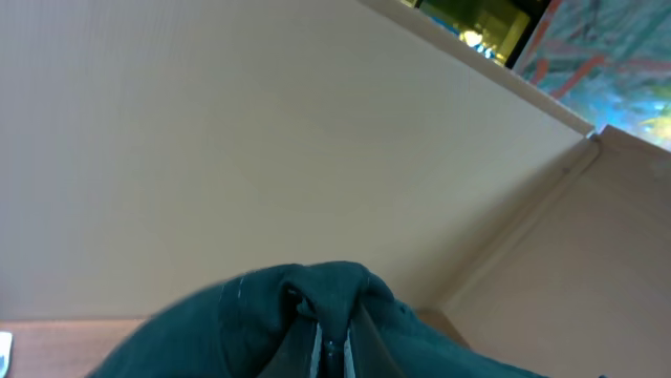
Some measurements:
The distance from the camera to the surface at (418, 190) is 32.0 inches.
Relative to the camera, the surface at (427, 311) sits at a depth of 46.0 inches.
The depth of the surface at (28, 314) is 24.7 inches.
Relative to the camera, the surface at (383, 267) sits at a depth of 36.8 inches.
